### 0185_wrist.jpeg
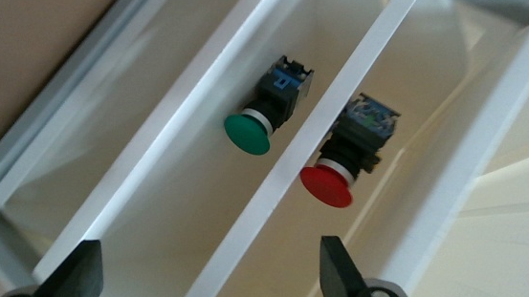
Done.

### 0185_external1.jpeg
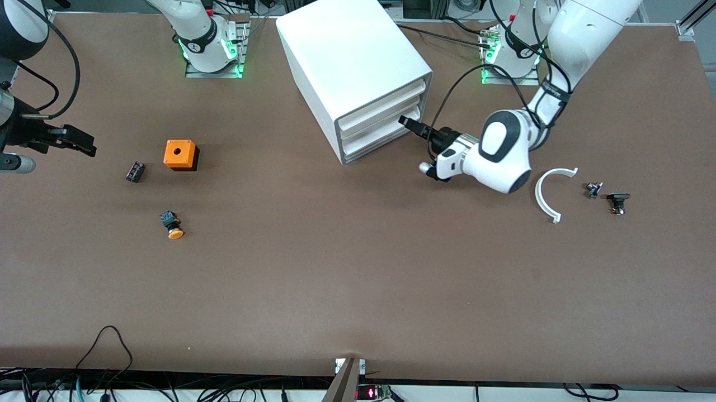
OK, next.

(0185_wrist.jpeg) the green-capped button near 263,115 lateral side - Right.
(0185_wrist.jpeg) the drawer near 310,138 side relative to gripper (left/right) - Right.
